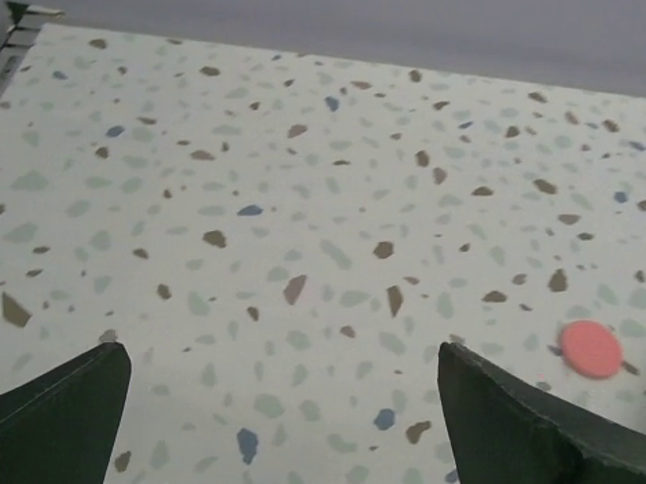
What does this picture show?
It shows a flat, round, pinkish-red object on a pale speckled surface, with two dark gripper fingers reaching in from the bottom.
How much distance separates the camera from the spot at (x=83, y=266)? Answer in m. Just the number.
0.381
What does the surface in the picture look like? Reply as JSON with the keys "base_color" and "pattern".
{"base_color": "off-white", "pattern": "terrazzo-like speckles in brown, pale green and blue"}
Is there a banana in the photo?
No, there is no banana in the photo.
Estimate how far from the lens the pink cookie at (x=590, y=348) is. Answer in m. Just the number.
0.386
